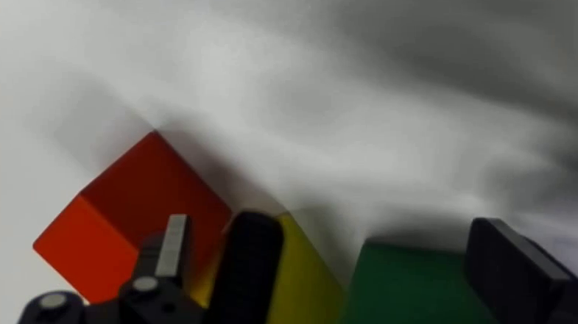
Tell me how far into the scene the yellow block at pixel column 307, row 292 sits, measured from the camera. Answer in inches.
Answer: 8.0 inches
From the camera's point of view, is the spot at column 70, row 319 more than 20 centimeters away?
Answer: no
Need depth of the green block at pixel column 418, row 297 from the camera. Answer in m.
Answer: 0.179 meters
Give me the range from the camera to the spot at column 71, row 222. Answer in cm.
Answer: 18.1 centimeters
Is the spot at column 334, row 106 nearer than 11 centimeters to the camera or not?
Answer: no
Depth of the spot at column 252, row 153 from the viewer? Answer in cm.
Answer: 20.1 centimeters
